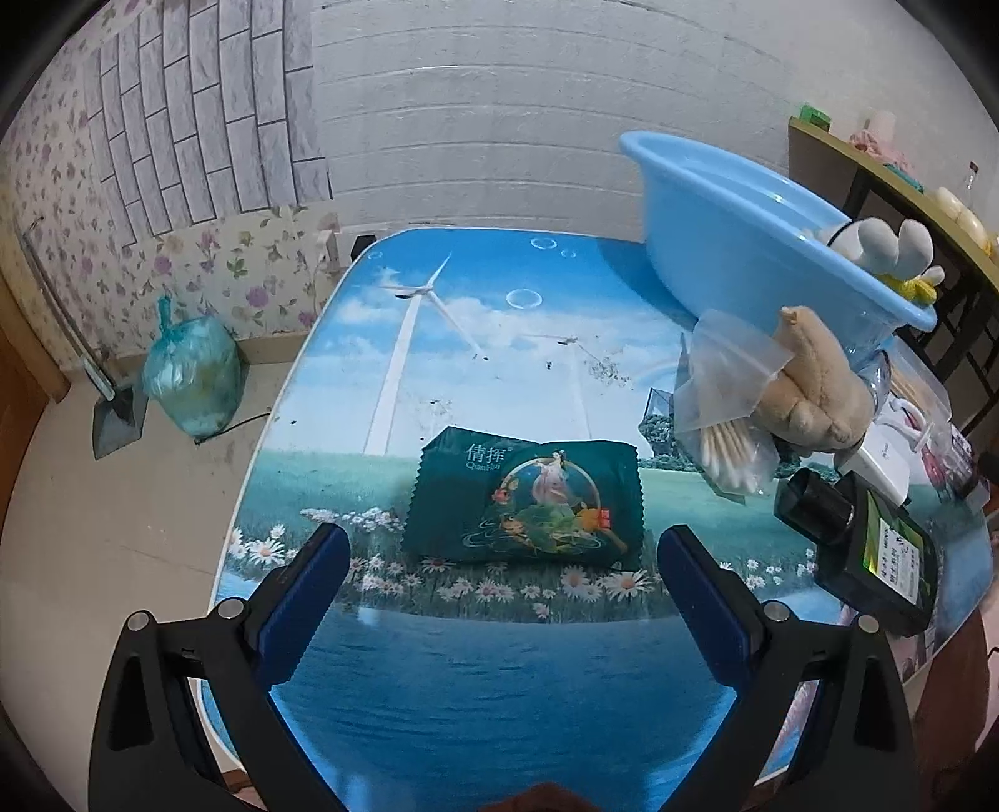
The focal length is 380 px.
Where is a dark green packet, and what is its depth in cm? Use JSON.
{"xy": [553, 500], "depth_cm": 13.0}
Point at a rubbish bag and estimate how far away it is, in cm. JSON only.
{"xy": [192, 373], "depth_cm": 65.3}
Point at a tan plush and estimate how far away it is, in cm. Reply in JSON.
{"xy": [816, 404], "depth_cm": 10.8}
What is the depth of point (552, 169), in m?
0.582
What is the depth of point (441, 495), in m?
0.134
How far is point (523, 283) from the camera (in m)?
0.232
